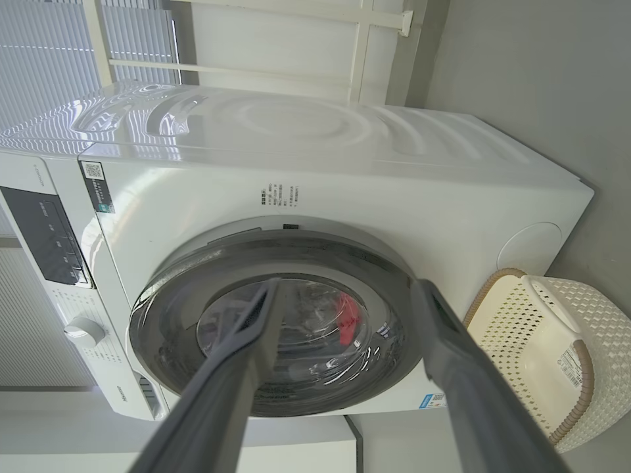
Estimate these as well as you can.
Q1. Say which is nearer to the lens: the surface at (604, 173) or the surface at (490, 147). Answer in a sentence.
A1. Between the surface at (490, 147) and the surface at (604, 173), the nearer to the camera turns out to be the surface at (604, 173).

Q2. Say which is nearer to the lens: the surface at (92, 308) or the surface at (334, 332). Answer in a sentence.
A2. Between the surface at (334, 332) and the surface at (92, 308), the nearer to the camera turns out to be the surface at (92, 308).

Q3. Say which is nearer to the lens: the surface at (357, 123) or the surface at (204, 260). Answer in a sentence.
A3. Between the surface at (204, 260) and the surface at (357, 123), the nearer to the camera turns out to be the surface at (204, 260).

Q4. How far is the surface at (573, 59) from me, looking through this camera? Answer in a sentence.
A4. The depth of the surface at (573, 59) is 20.9 in.

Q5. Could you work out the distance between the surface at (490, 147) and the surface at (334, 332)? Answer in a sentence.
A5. In the real scene, the surface at (490, 147) and the surface at (334, 332) are separated by 18.7 in, point to point.

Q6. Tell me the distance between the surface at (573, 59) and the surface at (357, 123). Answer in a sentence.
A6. The surface at (573, 59) and the surface at (357, 123) sit about 15.2 in from each other.

